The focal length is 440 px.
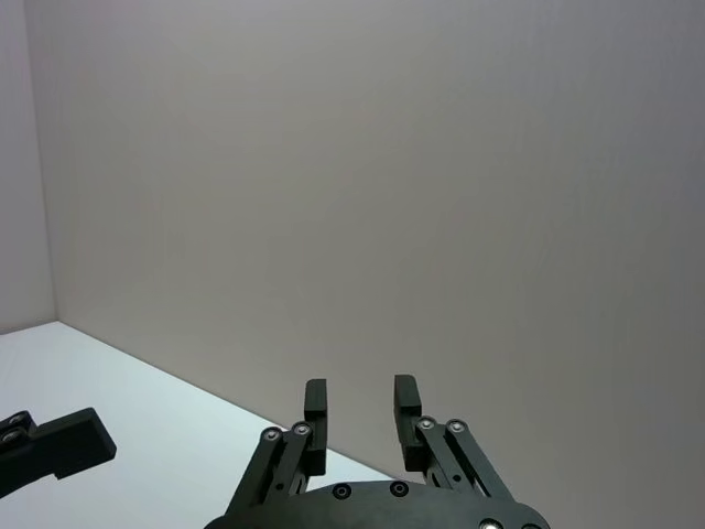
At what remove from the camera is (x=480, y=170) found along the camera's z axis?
363 mm

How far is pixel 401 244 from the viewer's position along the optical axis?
1.359 ft

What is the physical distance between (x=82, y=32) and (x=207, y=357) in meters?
0.499

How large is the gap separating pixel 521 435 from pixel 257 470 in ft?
1.075

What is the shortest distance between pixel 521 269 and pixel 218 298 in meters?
0.375

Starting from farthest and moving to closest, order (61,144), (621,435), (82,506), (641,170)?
(61,144), (82,506), (621,435), (641,170)

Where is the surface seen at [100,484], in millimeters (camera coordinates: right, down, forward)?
(-246, 217, 425)

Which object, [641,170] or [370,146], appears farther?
[370,146]

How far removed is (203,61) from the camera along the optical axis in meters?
0.504

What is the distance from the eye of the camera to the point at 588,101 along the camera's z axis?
1.028 feet

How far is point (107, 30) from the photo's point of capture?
58.6 centimetres

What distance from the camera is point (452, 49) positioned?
357mm

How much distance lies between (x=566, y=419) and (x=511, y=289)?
11.7cm

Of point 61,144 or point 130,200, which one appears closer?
point 130,200

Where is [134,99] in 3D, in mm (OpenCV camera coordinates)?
(-290, -223, 582)

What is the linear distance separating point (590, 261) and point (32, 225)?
837 mm

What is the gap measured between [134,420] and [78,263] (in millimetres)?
352

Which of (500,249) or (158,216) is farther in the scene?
(158,216)

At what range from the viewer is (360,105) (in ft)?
1.348

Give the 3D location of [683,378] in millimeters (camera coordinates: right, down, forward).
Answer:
(242, 82, 311)

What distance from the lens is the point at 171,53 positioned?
52.8 centimetres

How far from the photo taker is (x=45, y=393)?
0.570 metres

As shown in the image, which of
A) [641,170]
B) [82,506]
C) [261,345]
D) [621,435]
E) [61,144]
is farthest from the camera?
[61,144]
